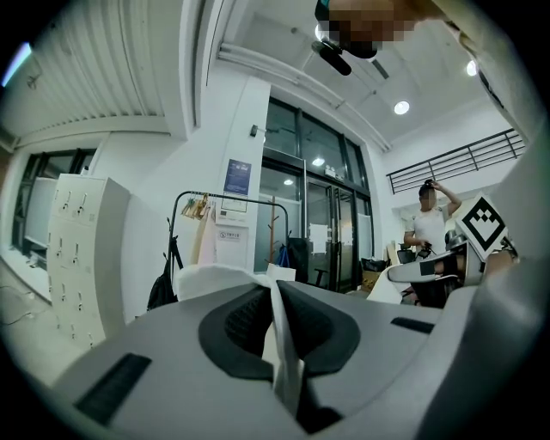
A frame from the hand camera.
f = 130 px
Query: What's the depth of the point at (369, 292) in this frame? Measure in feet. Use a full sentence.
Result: The point at (369, 292) has a depth from the camera of 8.0 feet.
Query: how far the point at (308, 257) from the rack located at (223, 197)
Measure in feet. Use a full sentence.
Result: As the crow flies, the point at (308, 257) to the rack located at (223, 197) is 5.6 feet.
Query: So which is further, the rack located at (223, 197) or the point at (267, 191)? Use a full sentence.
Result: Between the point at (267, 191) and the rack located at (223, 197), the one that lies farther from the camera is the point at (267, 191).
